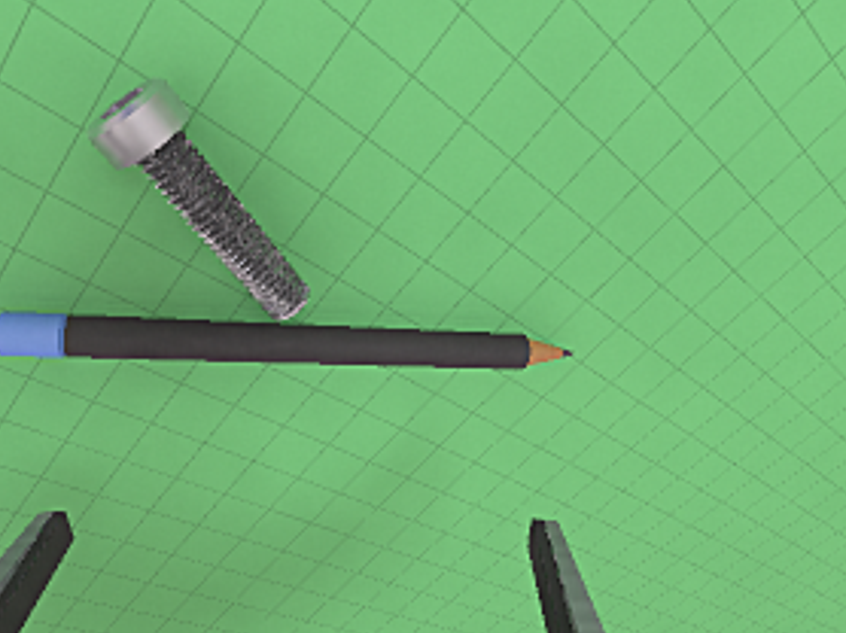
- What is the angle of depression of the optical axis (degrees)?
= 53
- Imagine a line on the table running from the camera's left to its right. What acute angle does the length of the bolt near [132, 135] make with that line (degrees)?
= 63
